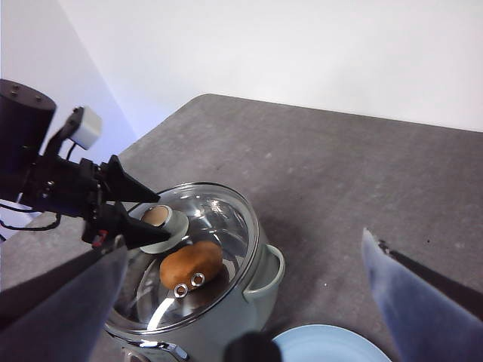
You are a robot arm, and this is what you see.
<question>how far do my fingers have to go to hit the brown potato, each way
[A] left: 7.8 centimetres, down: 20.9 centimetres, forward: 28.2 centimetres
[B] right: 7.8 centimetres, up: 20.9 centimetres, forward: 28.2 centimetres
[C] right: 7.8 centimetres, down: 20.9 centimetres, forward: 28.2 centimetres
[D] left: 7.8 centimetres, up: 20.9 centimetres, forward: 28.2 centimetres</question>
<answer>[A] left: 7.8 centimetres, down: 20.9 centimetres, forward: 28.2 centimetres</answer>
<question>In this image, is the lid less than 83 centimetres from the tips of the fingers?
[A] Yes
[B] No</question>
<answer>[A] Yes</answer>
